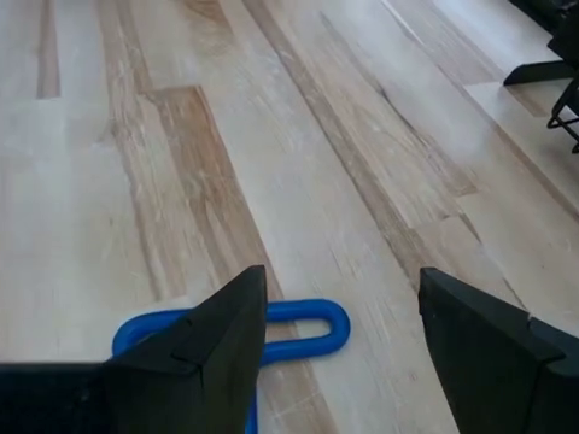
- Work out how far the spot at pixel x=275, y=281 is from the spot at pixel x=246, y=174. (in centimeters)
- 7.5 centimeters
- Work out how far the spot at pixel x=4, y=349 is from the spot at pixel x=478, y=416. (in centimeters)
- 18.1 centimeters
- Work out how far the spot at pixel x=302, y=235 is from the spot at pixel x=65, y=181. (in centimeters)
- 13.4 centimeters
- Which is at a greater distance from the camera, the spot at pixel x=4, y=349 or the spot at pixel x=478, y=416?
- the spot at pixel x=4, y=349
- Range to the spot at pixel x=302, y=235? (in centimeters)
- 21.8 centimeters
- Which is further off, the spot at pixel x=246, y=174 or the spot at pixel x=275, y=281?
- the spot at pixel x=246, y=174
